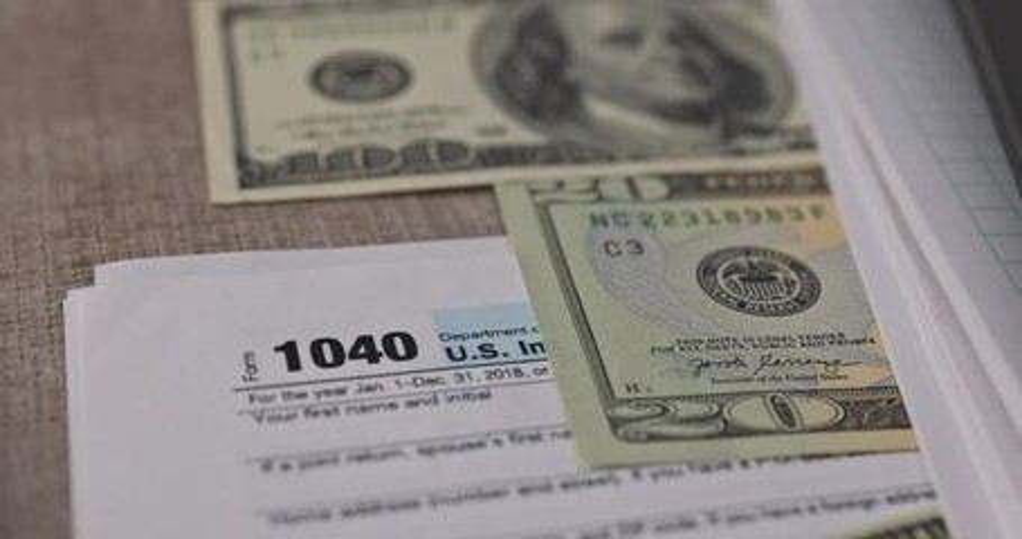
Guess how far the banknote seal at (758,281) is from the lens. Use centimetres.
Estimated at 31.4 centimetres.
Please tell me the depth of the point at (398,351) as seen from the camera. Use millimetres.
Roughly 297 millimetres.
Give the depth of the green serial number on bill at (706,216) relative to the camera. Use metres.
Maybe 0.326 metres.
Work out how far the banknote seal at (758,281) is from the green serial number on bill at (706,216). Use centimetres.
It's about 1.7 centimetres.
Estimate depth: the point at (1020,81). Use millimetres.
Close to 316 millimetres.
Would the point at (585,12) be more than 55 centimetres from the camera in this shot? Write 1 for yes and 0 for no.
0
